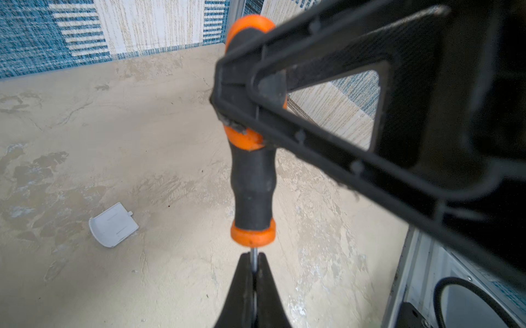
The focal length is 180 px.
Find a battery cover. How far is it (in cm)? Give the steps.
Position in the image: (113, 225)
Edge pixels: (104, 210), (122, 241)
Size in the image = sqrt((122 - 104)**2 + (241 - 210)**2) = 36 px
Real size ~ 4.9 cm
Distance from the camera = focal length * real size / size in the image = 180 * 4.9 / 36 = 24.5 cm
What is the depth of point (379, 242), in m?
0.383
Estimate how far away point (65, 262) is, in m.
0.226
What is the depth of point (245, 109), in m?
0.058
